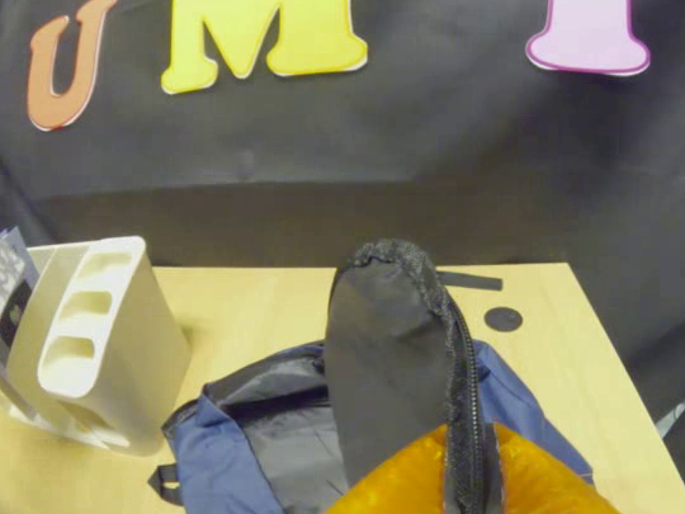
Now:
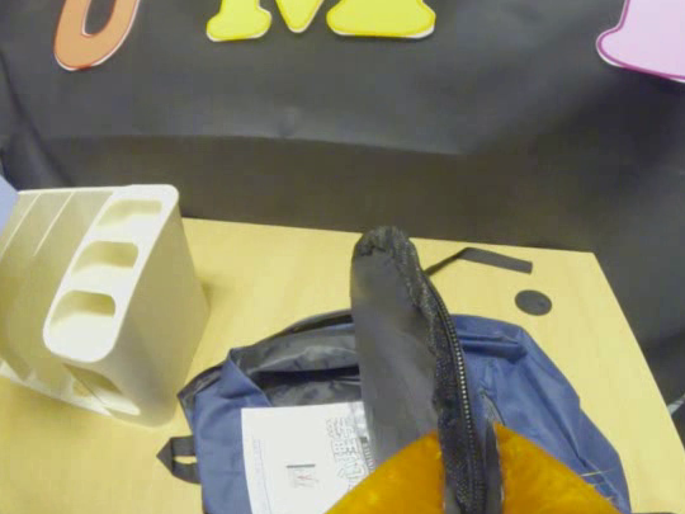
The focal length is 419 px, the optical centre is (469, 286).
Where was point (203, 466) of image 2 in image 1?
[185, 489]
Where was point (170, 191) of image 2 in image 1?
[138, 242]
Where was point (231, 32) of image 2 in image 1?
[183, 84]
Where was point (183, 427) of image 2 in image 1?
[168, 455]
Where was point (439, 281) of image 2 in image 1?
hidden
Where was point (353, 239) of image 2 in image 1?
[322, 271]
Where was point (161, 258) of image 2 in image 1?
[134, 304]
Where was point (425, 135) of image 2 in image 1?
[375, 163]
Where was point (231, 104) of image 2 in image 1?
[193, 153]
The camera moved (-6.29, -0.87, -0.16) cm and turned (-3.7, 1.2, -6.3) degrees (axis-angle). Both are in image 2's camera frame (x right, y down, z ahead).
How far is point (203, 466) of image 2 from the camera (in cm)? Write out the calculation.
Match in image 1: (185, 489)
Lens distortion: too large to triangulate
Depth ≈ 31.8 cm
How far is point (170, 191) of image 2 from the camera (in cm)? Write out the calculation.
Match in image 1: (138, 242)
Lens distortion: too large to triangulate
Depth ≈ 39.5 cm
